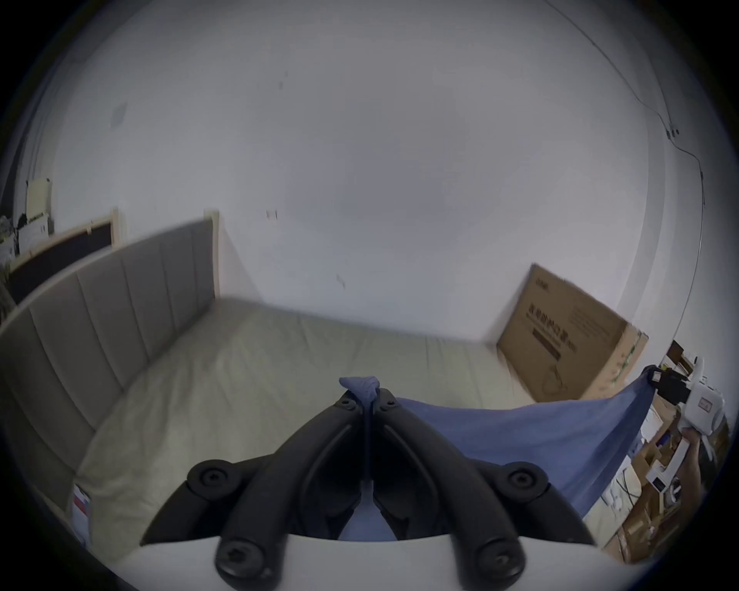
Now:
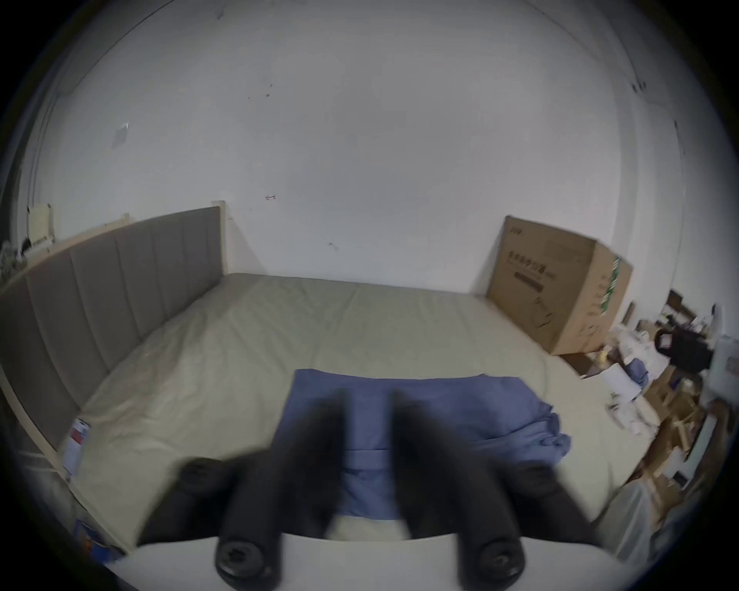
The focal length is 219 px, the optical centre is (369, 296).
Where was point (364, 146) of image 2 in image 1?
[390, 167]
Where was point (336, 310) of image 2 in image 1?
[340, 369]
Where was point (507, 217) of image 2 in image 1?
[533, 265]
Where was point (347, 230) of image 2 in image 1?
[359, 265]
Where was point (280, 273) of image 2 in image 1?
[277, 303]
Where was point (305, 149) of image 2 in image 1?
[319, 163]
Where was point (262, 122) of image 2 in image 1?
[270, 123]
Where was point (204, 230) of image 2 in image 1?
[193, 252]
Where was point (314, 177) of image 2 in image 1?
[327, 198]
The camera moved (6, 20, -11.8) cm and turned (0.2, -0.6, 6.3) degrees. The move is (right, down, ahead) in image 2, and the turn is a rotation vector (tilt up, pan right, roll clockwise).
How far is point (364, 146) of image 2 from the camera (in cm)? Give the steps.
Match in image 1: (390, 167)
Lens distortion: too large to triangulate
Estimated depth ≈ 85.8 cm
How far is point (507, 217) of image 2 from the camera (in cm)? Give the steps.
Match in image 1: (533, 265)
Lens distortion: too large to triangulate
Estimated depth ≈ 103.8 cm
